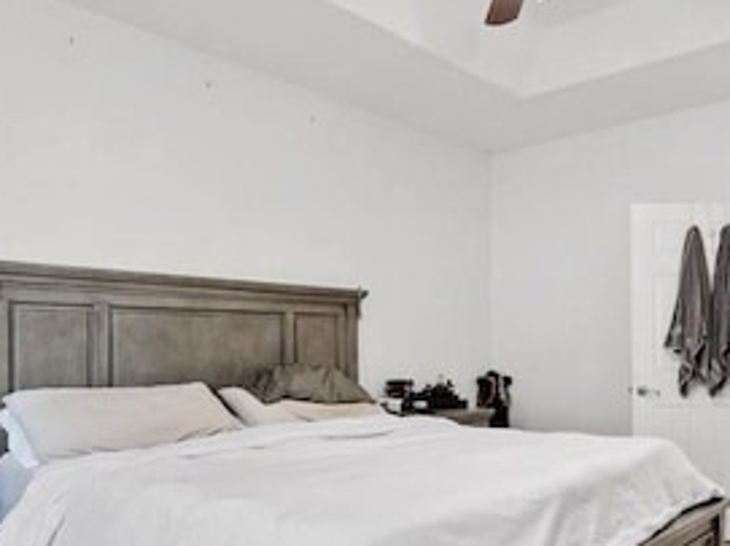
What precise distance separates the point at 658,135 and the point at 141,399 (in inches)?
145

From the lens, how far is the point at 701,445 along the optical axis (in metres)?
4.15

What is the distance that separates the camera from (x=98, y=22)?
11.9 feet

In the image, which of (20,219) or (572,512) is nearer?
(572,512)

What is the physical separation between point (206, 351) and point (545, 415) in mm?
2704

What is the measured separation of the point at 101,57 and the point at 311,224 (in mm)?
1378

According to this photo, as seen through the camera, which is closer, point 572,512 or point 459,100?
point 572,512

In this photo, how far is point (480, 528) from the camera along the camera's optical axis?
1.74 m

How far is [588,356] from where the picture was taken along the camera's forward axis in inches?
199

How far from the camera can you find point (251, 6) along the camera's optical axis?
3.51 m

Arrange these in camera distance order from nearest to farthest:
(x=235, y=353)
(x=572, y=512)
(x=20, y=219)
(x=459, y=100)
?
(x=572, y=512), (x=20, y=219), (x=235, y=353), (x=459, y=100)

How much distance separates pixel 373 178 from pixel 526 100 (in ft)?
3.55

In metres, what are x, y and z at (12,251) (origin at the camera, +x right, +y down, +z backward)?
(-1.45, -0.07, -3.24)

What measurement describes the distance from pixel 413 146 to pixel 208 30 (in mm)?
1778

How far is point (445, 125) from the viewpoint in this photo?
16.7 feet

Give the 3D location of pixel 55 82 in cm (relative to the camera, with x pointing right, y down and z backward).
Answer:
(-133, -81, -346)

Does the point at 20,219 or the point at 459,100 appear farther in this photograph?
the point at 459,100

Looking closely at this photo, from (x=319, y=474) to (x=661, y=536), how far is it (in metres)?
1.20

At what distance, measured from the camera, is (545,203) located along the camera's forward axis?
5435 mm

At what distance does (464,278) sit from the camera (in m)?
5.42

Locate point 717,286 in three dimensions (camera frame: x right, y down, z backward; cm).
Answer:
(211, 9, -417)

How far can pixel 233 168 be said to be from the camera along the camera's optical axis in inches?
160

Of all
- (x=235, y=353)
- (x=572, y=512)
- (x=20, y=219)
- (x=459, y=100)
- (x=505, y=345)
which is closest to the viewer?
(x=572, y=512)
